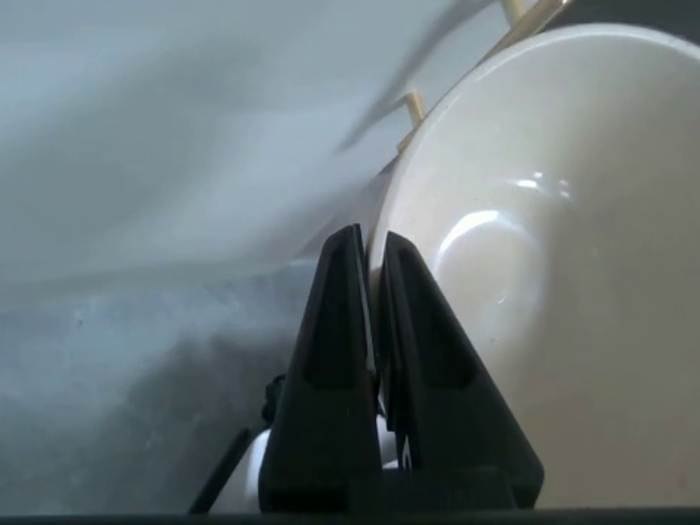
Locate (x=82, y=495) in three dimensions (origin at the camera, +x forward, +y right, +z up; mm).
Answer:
(639, -370, -321)

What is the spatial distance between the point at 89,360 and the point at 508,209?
69.6 centimetres

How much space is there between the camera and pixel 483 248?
170 millimetres

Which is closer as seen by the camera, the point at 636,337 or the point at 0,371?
the point at 636,337

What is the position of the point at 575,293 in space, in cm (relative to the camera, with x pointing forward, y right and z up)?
(17.6, 8.2, -1.1)

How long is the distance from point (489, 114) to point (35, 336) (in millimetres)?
732

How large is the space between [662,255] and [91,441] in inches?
28.81

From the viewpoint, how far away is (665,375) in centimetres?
16.3

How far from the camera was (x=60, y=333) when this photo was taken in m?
0.676

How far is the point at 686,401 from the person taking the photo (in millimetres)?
157

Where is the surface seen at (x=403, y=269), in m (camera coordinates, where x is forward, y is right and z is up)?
(0.102, 0.011, -0.001)

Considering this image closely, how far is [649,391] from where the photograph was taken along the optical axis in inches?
6.39

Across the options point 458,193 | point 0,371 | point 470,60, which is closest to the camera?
point 458,193

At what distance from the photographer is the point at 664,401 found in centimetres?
16.0

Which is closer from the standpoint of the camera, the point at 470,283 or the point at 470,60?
the point at 470,283

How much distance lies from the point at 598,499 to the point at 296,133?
263 mm

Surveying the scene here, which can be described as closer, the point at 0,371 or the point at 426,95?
the point at 426,95

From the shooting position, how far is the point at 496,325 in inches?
6.78

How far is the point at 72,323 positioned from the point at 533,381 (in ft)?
2.304

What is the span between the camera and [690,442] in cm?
15.0

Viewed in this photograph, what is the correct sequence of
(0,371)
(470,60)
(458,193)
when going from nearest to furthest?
(458,193)
(470,60)
(0,371)

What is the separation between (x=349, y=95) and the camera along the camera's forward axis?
297 millimetres

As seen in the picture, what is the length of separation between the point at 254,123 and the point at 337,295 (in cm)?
22.7
